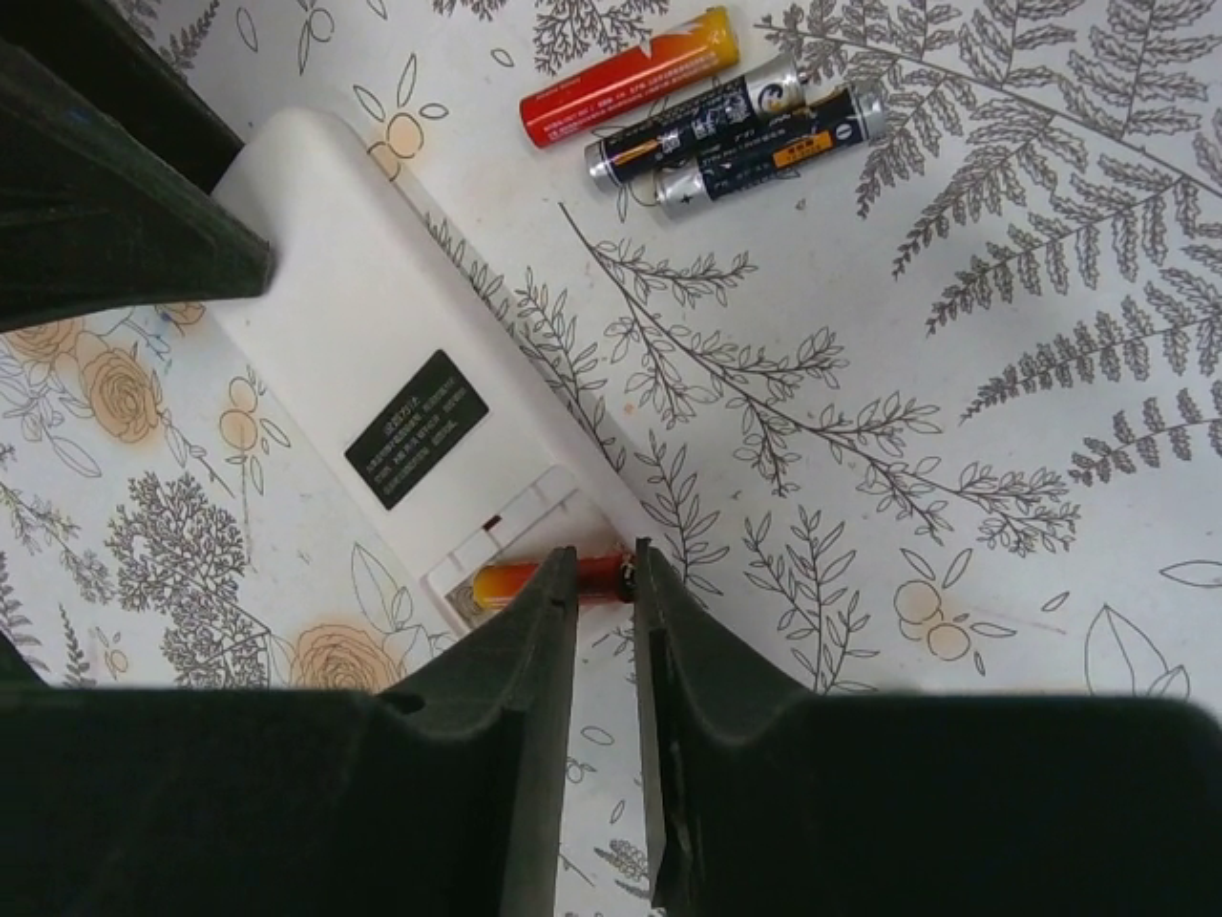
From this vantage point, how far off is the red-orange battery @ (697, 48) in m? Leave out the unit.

0.134

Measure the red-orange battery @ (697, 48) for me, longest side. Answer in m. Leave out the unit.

0.042

